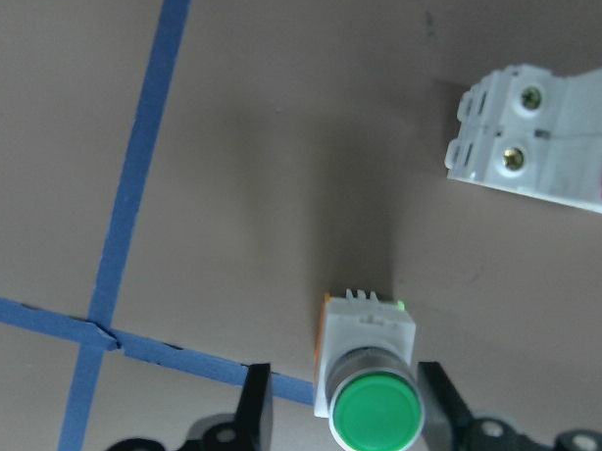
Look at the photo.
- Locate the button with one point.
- <369, 380>
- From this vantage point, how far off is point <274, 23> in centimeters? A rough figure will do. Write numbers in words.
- Seventeen centimetres.
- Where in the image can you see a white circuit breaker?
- <540, 147>
